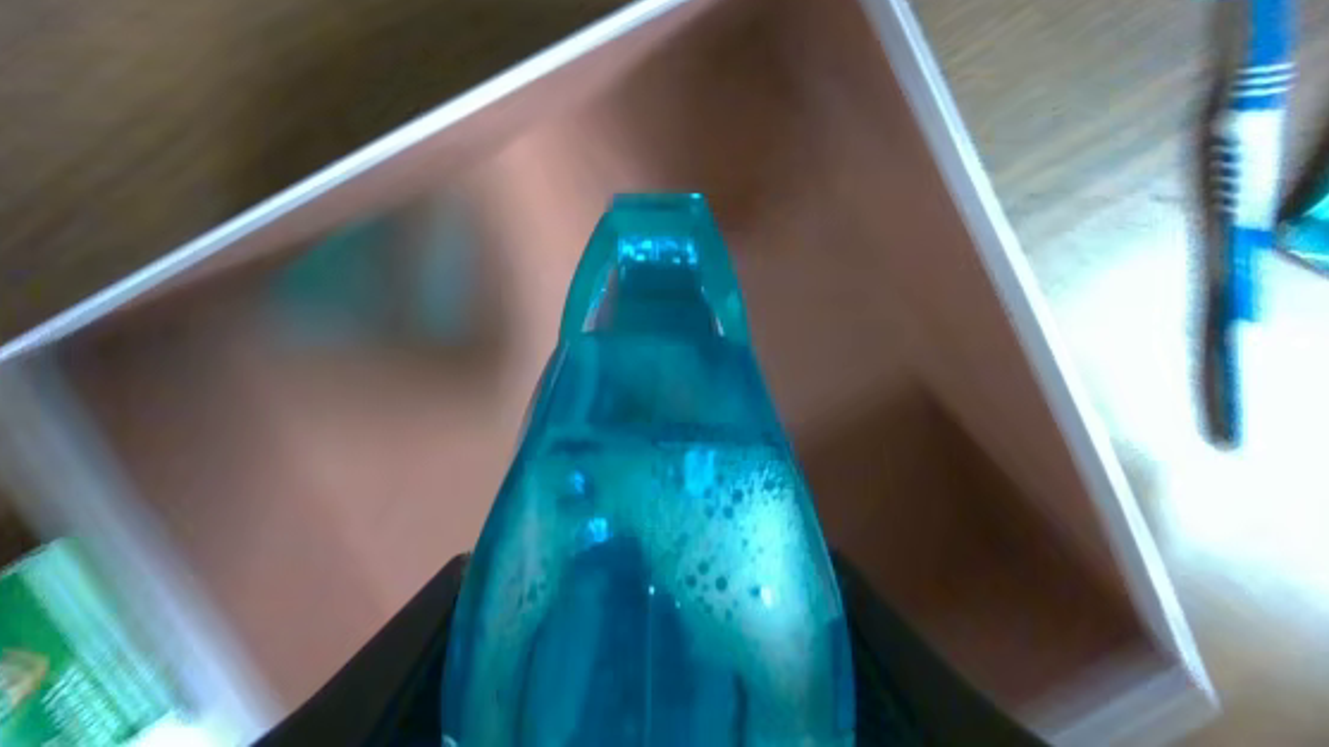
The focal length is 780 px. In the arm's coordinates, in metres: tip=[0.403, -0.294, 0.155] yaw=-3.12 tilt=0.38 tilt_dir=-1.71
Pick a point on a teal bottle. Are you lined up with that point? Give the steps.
Teal bottle: pixel (647, 628)
Where the gripper would land: (647, 592)
Offset right in the image ≈ -0.002 m
Offset up in the image ≈ 0.010 m, after correcting for the viewing angle (in raw pixels, the point is below the landing spot)
Image right, in the arm's axes = (cos(yaw), sin(yaw)) = (cos(-3.12), sin(-3.12)) = (-1.000, -0.022)
Image up, in the arm's axes = (-sin(yaw), cos(yaw)) = (0.022, -1.000)
Move = offset right × image right + offset up × image up = -0.002 × (-1.000, -0.022) + 0.010 × (0.022, -1.000) = (0.002, -0.010) m
New position = tip + move = (0.403, -0.294) + (0.002, -0.010) = (0.405, -0.304) m
Length of the move = √(0.002² + (-0.010)²) = 0.010 m
Lined up (within 0.02 m)? 0.010 < 0.02, so yes
